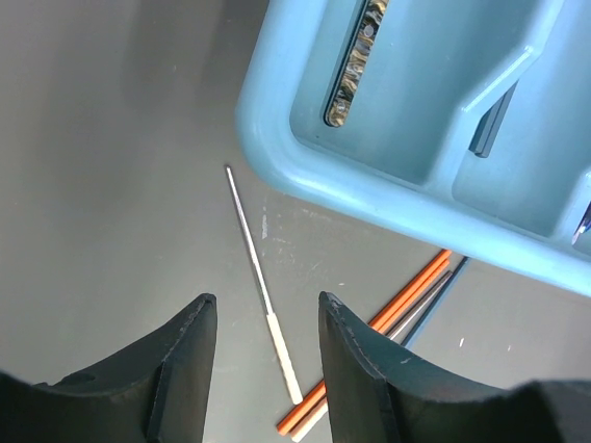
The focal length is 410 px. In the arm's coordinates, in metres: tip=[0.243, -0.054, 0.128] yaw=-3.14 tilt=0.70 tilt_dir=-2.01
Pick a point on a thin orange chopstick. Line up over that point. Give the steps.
Thin orange chopstick: at (407, 295)
Spot straight below the gripper: (205, 239)
Gap right in the picture ~ 0.156 m
Gap up in the picture ~ -0.057 m
Picture right, in the arm's axes = (cos(yaw), sin(yaw)) = (cos(-3.14), sin(-3.14)) = (-1.000, -0.002)
Picture up, in the arm's axes = (-sin(yaw), cos(yaw)) = (0.002, -1.000)
Move = gap right * picture right + gap up * picture up = 0.156 * (-1.000, -0.002) + (-0.057) * (0.002, -1.000) = (-0.156, 0.057) m
Target = tip + move = (0.243, -0.054) + (-0.156, 0.057) = (0.087, 0.003) m
Length of the move = sqrt((-0.156)**2 + 0.057**2) = 0.166 m
Lined up before the move (within 0.02 m)? 0.166 >= 0.02, so no
